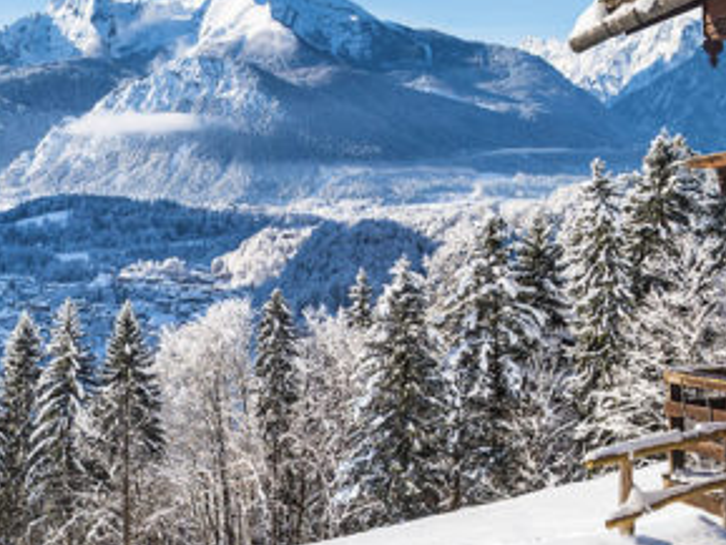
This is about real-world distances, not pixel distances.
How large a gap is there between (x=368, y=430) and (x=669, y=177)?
12.1 m

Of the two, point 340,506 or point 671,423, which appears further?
point 340,506

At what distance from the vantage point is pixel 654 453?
465 inches

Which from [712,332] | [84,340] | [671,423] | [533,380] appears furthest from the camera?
[84,340]

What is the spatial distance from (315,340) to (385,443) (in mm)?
14878

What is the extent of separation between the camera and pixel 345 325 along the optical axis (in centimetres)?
4776

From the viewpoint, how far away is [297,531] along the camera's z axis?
39914 mm

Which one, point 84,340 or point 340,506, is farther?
point 84,340

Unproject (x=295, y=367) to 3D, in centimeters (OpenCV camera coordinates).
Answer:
(-278, 368, 3805)

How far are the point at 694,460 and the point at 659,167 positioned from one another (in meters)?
17.7

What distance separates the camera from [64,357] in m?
37.6

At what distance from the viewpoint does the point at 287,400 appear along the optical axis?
38053 millimetres

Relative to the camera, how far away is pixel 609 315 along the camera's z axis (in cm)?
3209

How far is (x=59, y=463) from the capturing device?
122 feet

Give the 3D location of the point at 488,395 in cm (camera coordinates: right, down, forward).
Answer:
(374, 395, 3308)

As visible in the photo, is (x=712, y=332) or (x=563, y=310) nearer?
(x=712, y=332)

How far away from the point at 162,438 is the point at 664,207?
19.6m

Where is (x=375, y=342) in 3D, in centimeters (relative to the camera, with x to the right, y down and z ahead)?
(20, 230, 3288)

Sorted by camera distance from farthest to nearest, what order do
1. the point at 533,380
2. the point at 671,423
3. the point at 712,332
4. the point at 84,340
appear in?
the point at 84,340 → the point at 533,380 → the point at 712,332 → the point at 671,423

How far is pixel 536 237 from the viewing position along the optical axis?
3486 cm

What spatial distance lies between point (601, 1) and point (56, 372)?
2965cm

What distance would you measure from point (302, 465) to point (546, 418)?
10.2 m

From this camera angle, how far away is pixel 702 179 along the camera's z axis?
113ft
